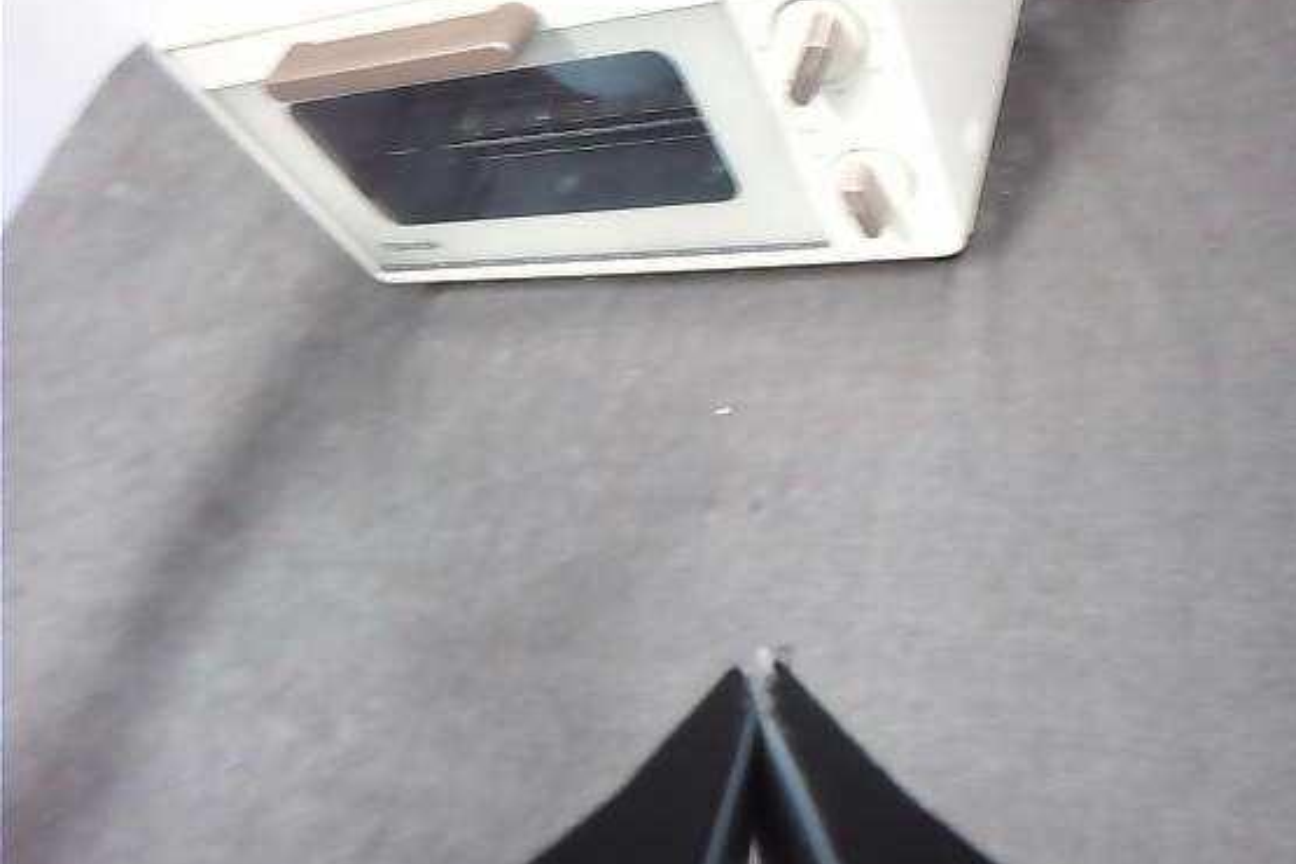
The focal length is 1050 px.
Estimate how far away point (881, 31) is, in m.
0.390
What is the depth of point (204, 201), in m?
0.805
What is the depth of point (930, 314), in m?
0.510
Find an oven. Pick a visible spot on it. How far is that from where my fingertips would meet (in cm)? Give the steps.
Where the fingertips would meet: pixel (765, 690), depth ≈ 13.4 cm
Oven: pixel (909, 164), depth ≈ 44.5 cm
Forward = object depth - fingertip depth = 44.5 - 13.4 = 31.1 cm
Right of the fingertips ≈ 6.1 cm
Down from the fingertips ≈ -16.2 cm
Distance = √(forward² + right² + down²) = √(31.1² + 6.1² + (-16.2)²) = 35.6 cm
